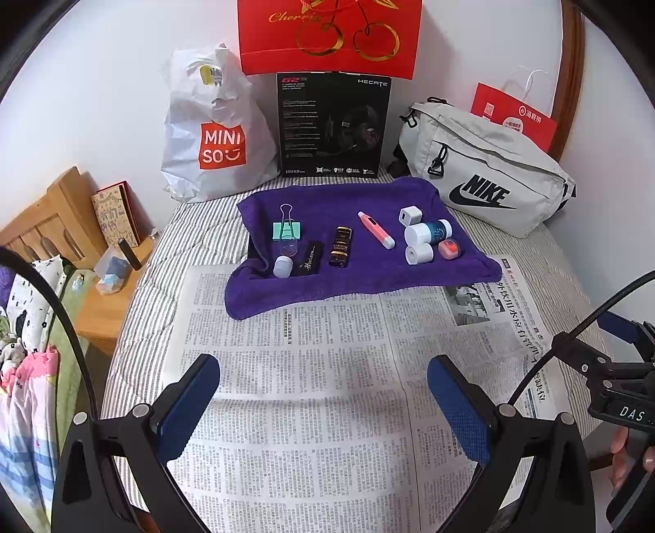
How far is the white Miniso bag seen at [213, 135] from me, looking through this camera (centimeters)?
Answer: 34.5
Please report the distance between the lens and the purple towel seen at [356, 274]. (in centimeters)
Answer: 29.7
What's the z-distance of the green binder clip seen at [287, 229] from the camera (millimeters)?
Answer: 372
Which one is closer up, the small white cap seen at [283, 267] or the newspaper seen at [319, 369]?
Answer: newspaper
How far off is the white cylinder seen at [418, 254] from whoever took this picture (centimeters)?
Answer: 33.1
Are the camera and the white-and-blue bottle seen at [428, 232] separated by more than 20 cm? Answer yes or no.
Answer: yes
